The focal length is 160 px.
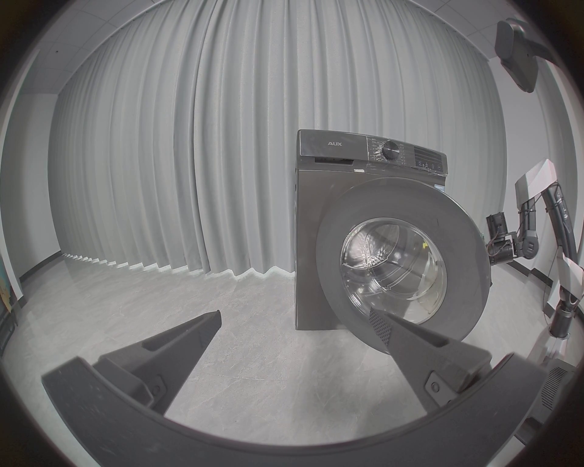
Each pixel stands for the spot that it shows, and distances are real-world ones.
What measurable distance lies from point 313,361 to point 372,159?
31.16 inches

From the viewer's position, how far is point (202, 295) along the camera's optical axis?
917 millimetres

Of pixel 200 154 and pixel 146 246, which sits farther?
pixel 146 246

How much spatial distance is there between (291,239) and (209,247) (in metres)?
0.59

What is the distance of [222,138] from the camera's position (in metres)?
0.84

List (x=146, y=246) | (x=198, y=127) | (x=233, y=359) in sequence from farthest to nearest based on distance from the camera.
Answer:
(x=146, y=246) → (x=198, y=127) → (x=233, y=359)

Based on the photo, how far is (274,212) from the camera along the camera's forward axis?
1.03 metres

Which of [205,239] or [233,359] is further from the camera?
[205,239]

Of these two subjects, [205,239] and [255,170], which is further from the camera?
[205,239]

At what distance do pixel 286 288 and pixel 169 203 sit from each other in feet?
3.44

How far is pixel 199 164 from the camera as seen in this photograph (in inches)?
34.18

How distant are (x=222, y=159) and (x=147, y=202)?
0.72 metres

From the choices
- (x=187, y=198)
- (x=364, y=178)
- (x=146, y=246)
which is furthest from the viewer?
(x=146, y=246)

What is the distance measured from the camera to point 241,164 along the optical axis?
3.112 ft

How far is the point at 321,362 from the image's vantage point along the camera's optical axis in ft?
1.78

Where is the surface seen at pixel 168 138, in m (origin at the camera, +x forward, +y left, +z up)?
(0.808, 0.846, 0.646)

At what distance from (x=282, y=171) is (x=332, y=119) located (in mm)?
484

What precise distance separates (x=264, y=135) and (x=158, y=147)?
0.78m

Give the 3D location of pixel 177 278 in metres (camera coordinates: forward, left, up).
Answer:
(1.065, 0.908, -0.359)

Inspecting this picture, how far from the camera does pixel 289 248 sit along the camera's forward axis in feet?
3.57

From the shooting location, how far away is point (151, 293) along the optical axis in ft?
2.80

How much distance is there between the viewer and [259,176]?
0.96m

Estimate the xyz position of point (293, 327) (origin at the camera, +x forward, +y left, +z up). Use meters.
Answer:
(0.725, -0.012, -0.475)
